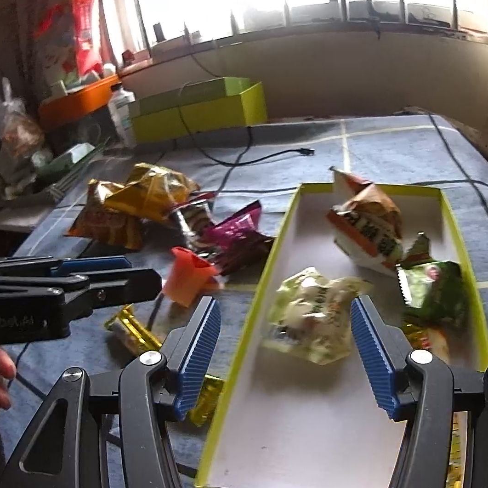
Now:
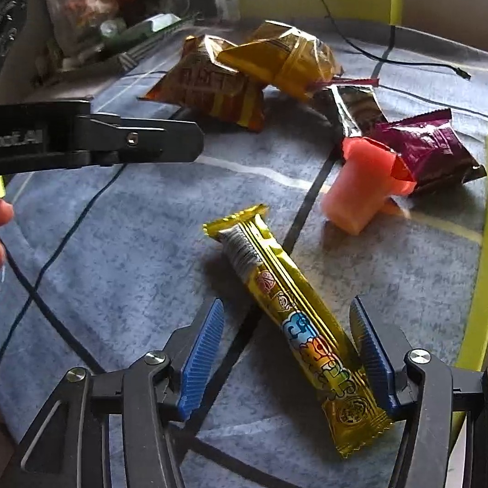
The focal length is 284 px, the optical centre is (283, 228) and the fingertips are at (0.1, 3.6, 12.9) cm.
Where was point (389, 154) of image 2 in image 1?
[190, 255]
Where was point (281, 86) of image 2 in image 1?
[146, 216]
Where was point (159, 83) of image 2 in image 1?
[75, 221]
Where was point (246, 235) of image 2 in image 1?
[121, 323]
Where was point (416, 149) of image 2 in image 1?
[222, 241]
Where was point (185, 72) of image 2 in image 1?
[89, 214]
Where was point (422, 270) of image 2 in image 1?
[230, 320]
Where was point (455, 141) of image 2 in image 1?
[247, 228]
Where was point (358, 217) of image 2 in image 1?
[182, 297]
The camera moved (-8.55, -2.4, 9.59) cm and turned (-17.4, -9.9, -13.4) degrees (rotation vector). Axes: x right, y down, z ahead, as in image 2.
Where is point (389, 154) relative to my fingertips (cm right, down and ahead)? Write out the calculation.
Match in image 1: (190, 255)
Lens distortion: too large to triangulate
Depth ≈ 13.0 cm
Right of the camera ≈ 5.2 cm
Down from the camera ≈ -3.6 cm
From the fingertips = (right, down, depth) − fingertips = (5.2, -3.6, 13.0) − (0.1, 3.6, 12.9) = (5.1, -7.2, 0.1) cm
Between the fingers? no
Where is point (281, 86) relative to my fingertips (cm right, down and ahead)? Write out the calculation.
Match in image 1: (146, 216)
Lens distortion: too large to triangulate
Depth ≈ 20.0 cm
Right of the camera ≈ -0.2 cm
Down from the camera ≈ -11.0 cm
From the fingertips = (right, down, depth) − fingertips = (-0.2, -11.0, 20.0) − (0.1, 3.6, 12.9) = (-0.3, -14.6, 7.1) cm
Between the fingers? no
